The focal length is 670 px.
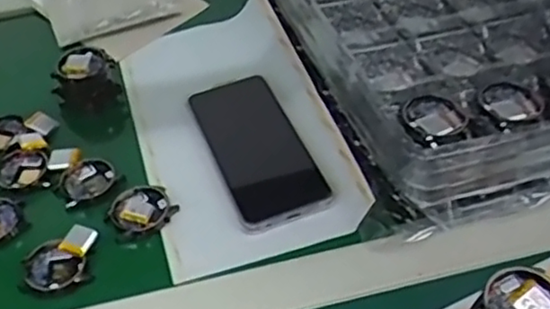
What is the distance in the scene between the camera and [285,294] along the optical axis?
0.450 meters

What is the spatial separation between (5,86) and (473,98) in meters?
0.549

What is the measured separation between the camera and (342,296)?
0.452 m

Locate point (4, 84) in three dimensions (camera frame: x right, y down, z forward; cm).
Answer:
(-32.1, -8.2, 78.2)

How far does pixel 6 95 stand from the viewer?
2.578 ft

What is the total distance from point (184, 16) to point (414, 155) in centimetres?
36.0

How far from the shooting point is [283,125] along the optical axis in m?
0.570

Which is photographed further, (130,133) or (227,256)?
(130,133)

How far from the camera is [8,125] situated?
0.591 metres

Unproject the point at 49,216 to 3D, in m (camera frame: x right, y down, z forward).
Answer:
(-0.177, 0.048, 0.521)

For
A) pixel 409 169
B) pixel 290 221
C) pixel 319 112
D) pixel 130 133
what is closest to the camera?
pixel 409 169

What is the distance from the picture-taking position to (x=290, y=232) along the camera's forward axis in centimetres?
49.7

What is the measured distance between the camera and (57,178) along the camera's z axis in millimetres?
541

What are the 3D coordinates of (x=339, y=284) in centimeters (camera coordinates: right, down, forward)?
(4.4, 8.8, 45.5)

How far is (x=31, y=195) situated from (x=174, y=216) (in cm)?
12.1

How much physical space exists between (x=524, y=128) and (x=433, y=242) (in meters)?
0.102

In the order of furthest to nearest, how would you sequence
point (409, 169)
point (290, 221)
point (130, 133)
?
point (130, 133) > point (290, 221) > point (409, 169)

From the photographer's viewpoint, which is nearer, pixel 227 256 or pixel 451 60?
pixel 227 256

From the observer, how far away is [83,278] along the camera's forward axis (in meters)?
0.485

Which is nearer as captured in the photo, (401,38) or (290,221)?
(290,221)

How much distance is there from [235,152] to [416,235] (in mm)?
165

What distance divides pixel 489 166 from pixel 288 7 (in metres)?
0.254

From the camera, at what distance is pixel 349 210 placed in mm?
494
